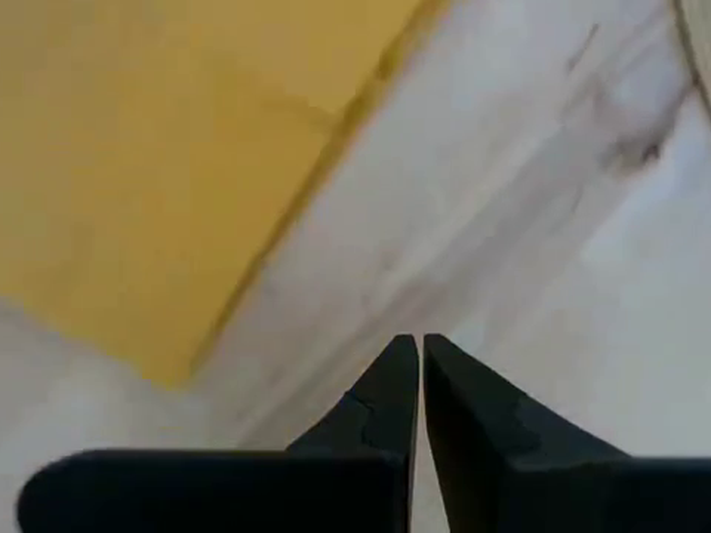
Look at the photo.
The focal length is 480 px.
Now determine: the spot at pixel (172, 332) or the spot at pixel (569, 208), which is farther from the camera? the spot at pixel (569, 208)
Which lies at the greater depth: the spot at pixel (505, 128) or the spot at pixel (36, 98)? the spot at pixel (505, 128)
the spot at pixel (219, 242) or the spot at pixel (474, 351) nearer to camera the spot at pixel (219, 242)
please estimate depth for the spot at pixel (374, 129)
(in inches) roughly 7.0 inches
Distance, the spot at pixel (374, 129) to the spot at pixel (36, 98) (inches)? roughly 4.4 inches
